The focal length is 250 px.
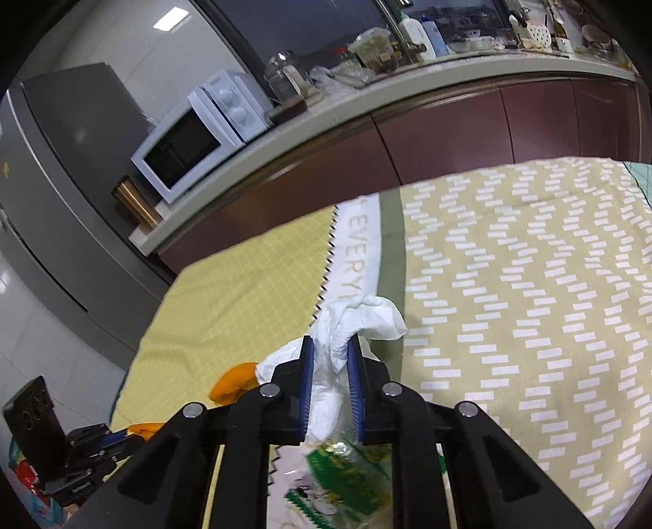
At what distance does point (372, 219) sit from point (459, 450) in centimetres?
20.8

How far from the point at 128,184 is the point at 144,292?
0.345 meters

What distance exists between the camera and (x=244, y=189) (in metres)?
0.542

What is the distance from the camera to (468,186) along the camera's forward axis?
187 millimetres

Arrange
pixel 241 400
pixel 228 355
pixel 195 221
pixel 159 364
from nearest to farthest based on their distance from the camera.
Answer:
pixel 241 400
pixel 228 355
pixel 159 364
pixel 195 221

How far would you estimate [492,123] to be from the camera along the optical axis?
0.411 meters

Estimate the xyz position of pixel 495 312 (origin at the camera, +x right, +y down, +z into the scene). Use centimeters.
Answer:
(10.3, 1.9, 12.7)

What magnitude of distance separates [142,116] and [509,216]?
135.3 cm

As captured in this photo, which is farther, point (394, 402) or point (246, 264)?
point (246, 264)

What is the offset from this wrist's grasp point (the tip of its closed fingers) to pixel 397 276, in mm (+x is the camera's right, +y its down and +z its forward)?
(52, -41, 56)

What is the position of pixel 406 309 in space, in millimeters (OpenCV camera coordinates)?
(53, 19, 163)

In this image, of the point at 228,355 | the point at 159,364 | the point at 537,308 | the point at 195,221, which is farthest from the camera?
the point at 195,221

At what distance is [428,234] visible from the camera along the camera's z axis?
0.191 meters

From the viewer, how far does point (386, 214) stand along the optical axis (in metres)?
0.225

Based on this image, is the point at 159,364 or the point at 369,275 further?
the point at 159,364

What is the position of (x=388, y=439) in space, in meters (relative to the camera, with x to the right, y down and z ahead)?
(0.019, 0.049, 0.065)

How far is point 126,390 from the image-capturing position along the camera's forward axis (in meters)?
0.282

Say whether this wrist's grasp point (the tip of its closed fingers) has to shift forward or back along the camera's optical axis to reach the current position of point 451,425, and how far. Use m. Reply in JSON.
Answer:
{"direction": "back", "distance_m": 0.065}

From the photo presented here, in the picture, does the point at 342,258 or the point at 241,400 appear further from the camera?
the point at 342,258

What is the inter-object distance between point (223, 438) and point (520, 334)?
0.153 meters

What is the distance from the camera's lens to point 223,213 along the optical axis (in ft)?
1.906

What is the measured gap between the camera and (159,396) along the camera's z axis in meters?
0.232

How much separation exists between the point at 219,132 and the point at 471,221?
70.2cm

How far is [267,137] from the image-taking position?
1.807 feet

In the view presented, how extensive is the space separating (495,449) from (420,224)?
0.608ft

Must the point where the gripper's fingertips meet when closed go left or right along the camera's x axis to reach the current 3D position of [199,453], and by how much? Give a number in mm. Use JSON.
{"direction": "left", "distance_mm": 37}

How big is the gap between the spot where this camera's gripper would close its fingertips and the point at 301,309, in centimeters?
8.8
